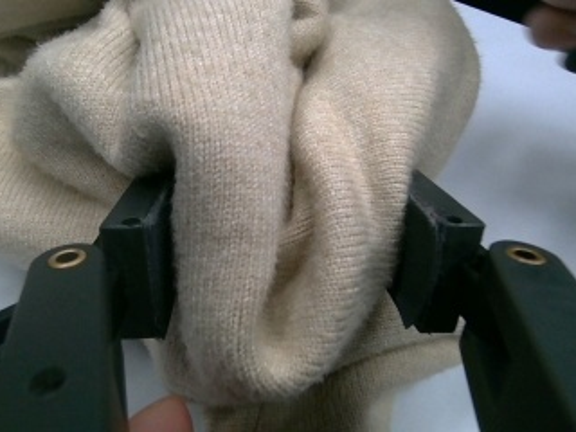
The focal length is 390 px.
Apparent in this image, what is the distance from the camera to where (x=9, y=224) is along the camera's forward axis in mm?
103

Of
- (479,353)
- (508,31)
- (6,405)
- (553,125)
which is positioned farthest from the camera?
(508,31)

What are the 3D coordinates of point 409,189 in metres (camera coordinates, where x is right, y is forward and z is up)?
(0.028, 0.095, 0.006)

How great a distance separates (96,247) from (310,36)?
7.7 cm

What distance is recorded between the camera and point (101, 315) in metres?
0.059

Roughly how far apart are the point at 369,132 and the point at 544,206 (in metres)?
0.170

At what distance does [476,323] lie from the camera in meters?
0.081

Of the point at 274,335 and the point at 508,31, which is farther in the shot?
the point at 508,31

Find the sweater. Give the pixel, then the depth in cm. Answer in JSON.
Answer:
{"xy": [261, 180], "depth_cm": 9.4}

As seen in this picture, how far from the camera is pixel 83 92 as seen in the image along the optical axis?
9.0 cm

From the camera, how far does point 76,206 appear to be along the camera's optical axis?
0.109m

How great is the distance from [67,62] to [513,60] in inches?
14.43

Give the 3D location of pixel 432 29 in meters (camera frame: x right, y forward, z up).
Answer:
(0.043, 0.119, 0.055)

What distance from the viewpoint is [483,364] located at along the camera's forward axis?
77 millimetres

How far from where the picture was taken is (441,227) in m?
0.082

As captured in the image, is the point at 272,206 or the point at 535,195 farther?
the point at 535,195

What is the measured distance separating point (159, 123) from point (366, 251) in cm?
5.5

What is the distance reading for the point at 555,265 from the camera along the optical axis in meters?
0.076
